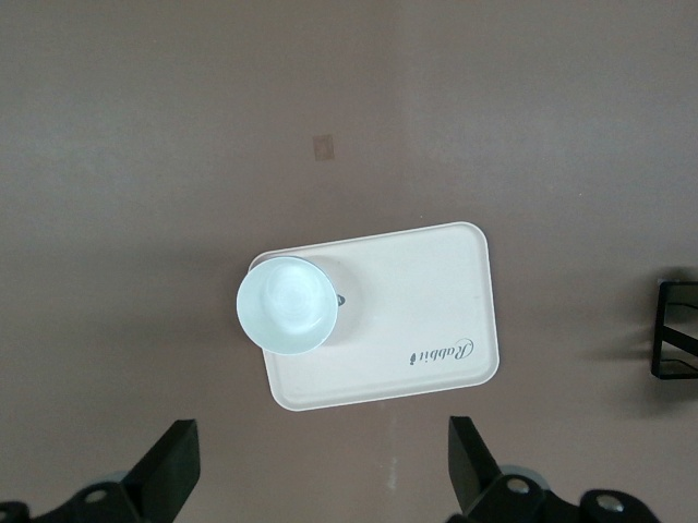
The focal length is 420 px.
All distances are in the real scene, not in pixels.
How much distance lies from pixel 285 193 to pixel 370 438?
13.89 inches

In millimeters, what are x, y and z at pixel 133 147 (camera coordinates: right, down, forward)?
(-271, -147, 521)

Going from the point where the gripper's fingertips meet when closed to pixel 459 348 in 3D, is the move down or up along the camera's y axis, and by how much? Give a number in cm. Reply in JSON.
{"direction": "down", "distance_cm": 4.6}

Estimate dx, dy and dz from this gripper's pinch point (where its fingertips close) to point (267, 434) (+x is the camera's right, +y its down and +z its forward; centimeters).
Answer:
(-10.7, 17.2, 42.2)

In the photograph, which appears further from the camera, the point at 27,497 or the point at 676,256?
the point at 27,497

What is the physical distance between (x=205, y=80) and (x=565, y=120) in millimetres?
439

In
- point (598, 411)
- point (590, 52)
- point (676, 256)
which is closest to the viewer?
point (590, 52)

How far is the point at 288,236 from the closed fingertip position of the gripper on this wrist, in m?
0.39

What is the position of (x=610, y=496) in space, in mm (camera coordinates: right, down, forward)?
(59, 53, 97)

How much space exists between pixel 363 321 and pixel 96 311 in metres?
0.35

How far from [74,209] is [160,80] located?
0.650 feet

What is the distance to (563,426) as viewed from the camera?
1.903 ft

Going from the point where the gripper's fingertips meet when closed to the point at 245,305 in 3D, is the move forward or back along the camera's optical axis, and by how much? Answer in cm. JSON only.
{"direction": "forward", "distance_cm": 33.8}

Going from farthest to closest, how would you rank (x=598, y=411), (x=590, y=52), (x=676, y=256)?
1. (x=598, y=411)
2. (x=676, y=256)
3. (x=590, y=52)

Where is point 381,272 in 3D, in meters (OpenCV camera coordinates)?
(0.037, 0.009, 0.543)

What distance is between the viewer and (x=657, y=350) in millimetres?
555

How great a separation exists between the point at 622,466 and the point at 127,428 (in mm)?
697

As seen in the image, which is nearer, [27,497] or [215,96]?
[215,96]

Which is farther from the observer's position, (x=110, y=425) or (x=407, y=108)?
(x=110, y=425)

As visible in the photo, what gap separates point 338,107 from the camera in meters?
0.51

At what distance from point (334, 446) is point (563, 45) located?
1.935ft

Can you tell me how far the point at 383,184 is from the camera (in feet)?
1.73

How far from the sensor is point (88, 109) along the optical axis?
0.51m

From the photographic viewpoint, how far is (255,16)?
1.620 ft

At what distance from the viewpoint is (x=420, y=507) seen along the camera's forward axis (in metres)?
0.60

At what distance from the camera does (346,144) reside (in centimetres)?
51.8

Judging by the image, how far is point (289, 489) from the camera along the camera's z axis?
600 mm
